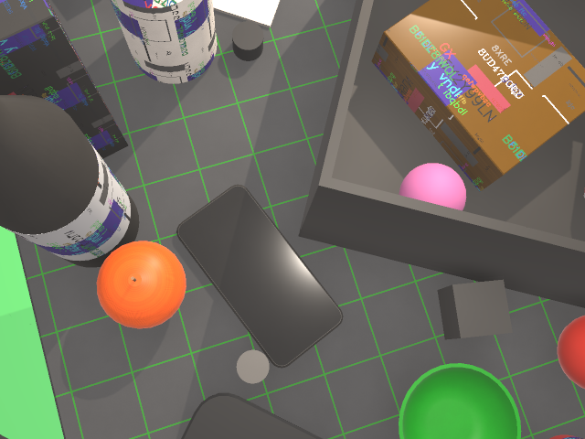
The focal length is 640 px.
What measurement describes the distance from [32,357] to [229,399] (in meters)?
0.900

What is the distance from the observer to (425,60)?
535mm

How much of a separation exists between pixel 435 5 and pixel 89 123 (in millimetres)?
302

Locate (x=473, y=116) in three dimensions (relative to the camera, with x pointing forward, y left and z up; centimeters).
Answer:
(52.7, -14.9, 8.4)

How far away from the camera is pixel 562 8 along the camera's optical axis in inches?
24.30

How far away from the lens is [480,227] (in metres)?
0.395

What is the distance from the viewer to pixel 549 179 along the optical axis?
58.0 centimetres

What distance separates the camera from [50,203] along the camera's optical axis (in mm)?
358

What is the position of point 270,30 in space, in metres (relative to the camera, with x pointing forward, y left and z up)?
(0.596, 0.021, 0.175)

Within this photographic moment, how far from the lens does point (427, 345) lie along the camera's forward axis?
545mm

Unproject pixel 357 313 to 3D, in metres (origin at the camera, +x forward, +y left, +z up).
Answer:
(0.547, -0.056, -0.080)

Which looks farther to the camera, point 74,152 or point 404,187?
point 404,187

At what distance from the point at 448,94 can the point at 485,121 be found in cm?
3.7

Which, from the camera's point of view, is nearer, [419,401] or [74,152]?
[74,152]

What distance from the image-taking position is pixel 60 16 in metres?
0.586

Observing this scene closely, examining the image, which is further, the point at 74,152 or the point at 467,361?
the point at 467,361

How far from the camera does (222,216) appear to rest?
1.799ft

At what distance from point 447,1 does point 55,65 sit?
1.083ft

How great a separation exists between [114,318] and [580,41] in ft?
1.614

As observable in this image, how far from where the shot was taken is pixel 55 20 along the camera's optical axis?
0.353m

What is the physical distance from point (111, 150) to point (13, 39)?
207mm
